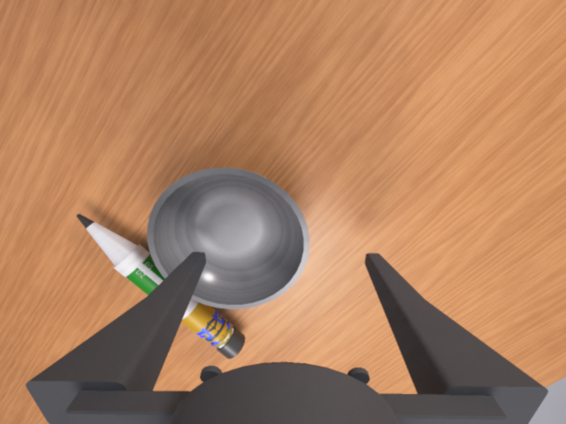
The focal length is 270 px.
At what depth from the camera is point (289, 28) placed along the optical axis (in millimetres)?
120

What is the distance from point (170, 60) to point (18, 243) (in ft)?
0.47

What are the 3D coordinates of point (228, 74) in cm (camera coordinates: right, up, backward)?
(-2.6, 6.5, -12.7)

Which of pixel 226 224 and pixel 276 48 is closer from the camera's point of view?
pixel 276 48

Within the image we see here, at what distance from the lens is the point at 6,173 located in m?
0.14

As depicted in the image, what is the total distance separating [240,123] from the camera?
0.444 ft

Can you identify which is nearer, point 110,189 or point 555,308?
point 110,189

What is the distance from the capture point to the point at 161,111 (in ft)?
0.43

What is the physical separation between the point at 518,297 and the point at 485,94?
14.1 cm

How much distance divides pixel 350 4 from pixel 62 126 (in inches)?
5.90

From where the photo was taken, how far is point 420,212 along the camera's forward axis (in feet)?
0.51

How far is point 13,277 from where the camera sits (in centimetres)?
16.9

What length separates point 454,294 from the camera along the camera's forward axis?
180 mm

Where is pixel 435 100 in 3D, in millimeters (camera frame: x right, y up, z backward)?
(76, 56, -133)

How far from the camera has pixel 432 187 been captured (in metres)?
0.15

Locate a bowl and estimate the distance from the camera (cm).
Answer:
(231, 236), 15.6 cm

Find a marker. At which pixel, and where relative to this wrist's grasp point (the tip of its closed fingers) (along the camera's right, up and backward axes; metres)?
[149,277], offset (-0.077, -0.013, -0.007)

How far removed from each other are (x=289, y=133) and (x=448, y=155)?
0.284 feet
